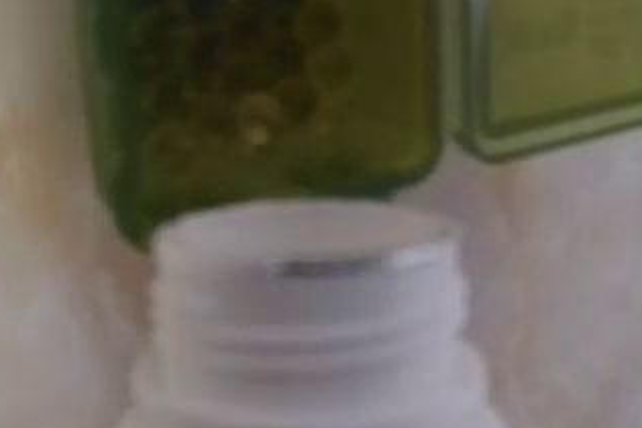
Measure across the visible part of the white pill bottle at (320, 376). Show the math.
Physical size ≈ 2.7 cm
Opposite edges: (135, 376), (486, 376)
Size in the image = 486 - 135 = 351 px
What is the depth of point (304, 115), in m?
0.110
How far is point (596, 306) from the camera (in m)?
0.166
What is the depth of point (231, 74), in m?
0.105
